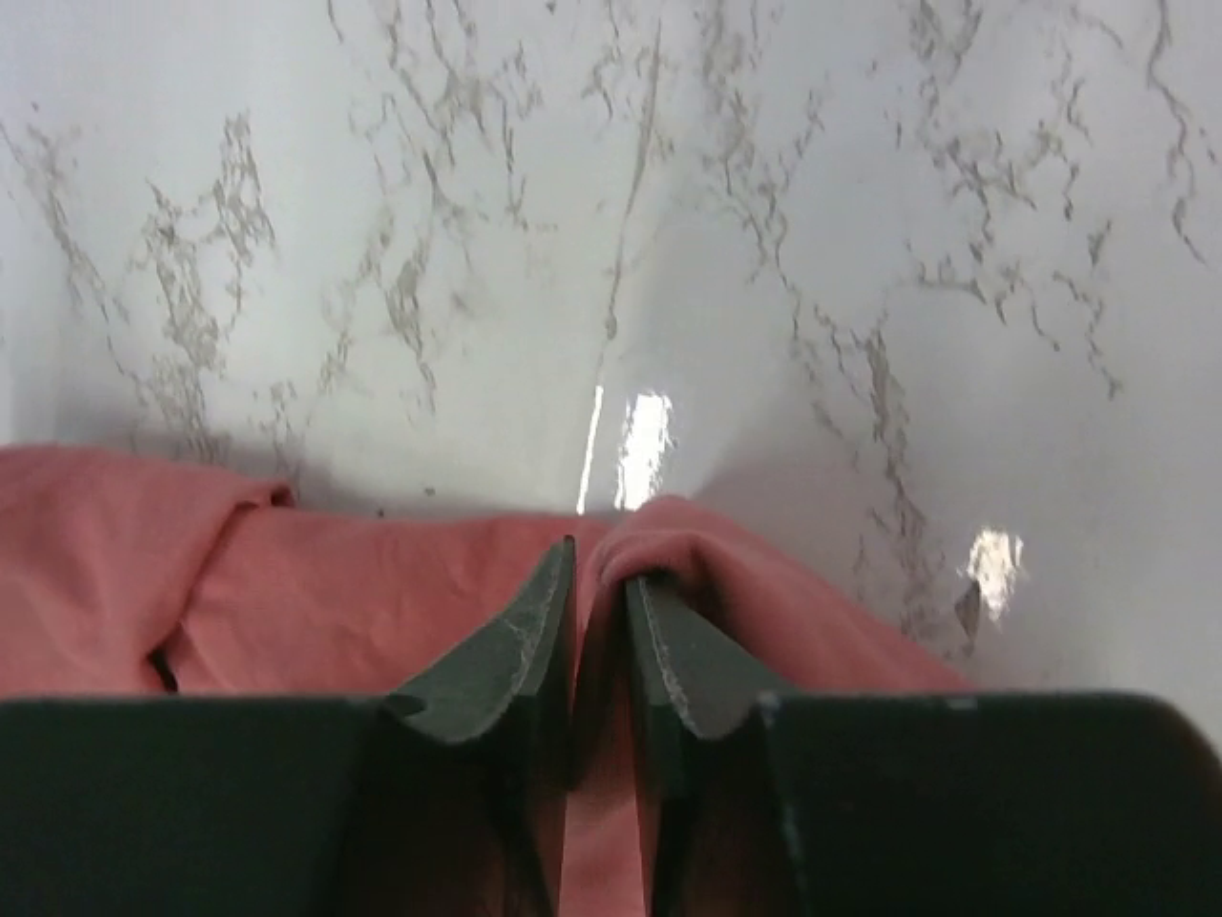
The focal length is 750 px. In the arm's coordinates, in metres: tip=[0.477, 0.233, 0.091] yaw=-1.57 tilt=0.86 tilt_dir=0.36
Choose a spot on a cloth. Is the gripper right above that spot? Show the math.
Cloth: at (726, 554)
Where the gripper would land: (679, 521)
Gap right in the image ≈ 0.027 m
Gap up in the image ≈ 0.005 m, after correcting for the viewing angle (in raw pixels, the point is below the landing spot)
Image right, in the arm's axes = (cos(yaw), sin(yaw)) = (cos(-1.57), sin(-1.57)) = (0.001, -1.000)
Image up, in the arm's axes = (-sin(yaw), cos(yaw)) = (1.000, 0.001)
Move = gap right * image right + gap up * image up = 0.027 * (0.001, -1.000) + 0.005 * (1.000, 0.001) = (0.005, -0.027) m
New position = tip + move = (0.477, 0.233) + (0.005, -0.027) = (0.482, 0.206) m
Length of the move = sqrt(0.005^2 + (-0.027)^2) = 0.027 m
Lined up (within 0.02 m)? 0.027 >= 0.02, so no
